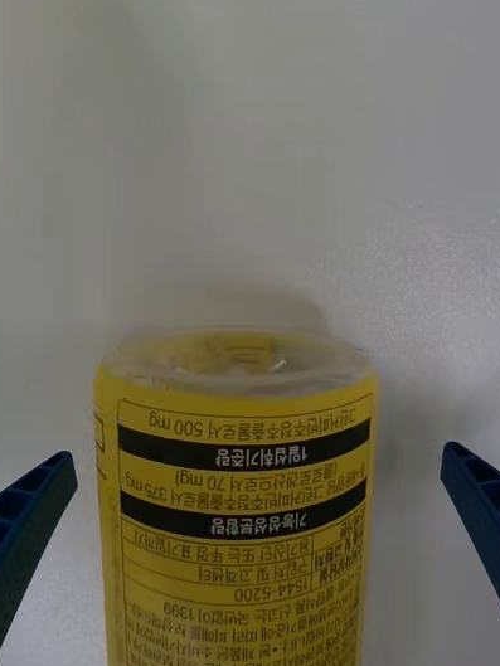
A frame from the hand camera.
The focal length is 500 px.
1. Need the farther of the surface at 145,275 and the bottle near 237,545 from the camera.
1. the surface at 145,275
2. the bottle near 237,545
1
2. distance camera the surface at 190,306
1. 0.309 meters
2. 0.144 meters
2
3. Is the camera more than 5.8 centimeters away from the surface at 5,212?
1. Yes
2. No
1
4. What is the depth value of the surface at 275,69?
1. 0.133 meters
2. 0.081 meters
1
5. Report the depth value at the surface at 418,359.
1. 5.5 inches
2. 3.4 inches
1
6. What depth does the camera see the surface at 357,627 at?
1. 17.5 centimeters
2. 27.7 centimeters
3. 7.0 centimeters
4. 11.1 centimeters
4
